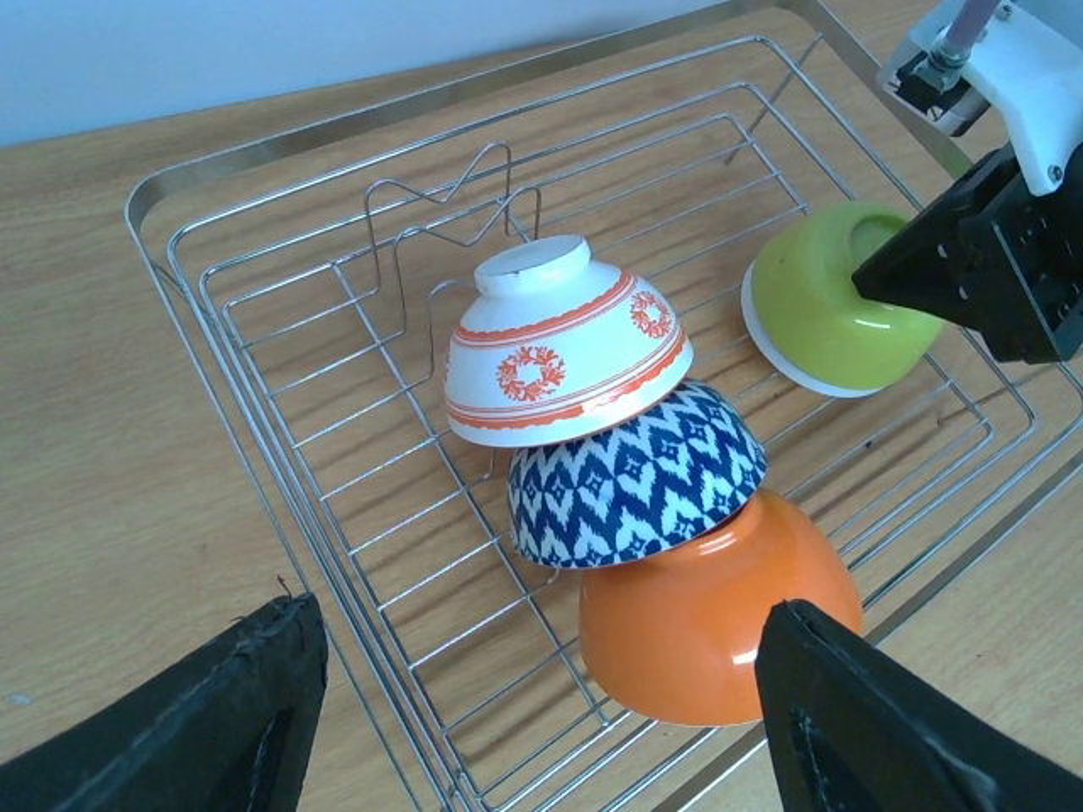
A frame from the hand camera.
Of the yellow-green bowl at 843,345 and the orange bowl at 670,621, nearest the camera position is the orange bowl.
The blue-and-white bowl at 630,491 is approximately 47 millimeters in width.
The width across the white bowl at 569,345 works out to 92 millimeters.
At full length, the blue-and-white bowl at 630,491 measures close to 103 millimeters.
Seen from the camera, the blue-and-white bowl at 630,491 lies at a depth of 241 millimeters.
